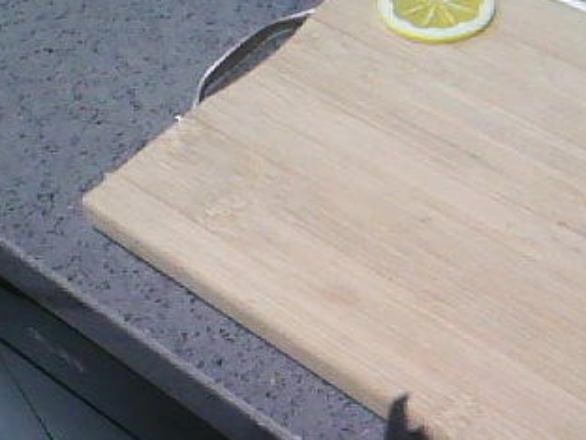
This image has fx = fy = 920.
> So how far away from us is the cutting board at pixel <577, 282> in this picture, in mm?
About 354 millimeters.
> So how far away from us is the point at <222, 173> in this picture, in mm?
About 403 millimeters.
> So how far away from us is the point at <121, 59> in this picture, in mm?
About 481 millimeters.
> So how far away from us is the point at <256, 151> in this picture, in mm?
About 410 millimeters.
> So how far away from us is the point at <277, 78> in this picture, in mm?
About 439 millimeters.
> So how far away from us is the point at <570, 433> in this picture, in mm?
About 314 millimeters.
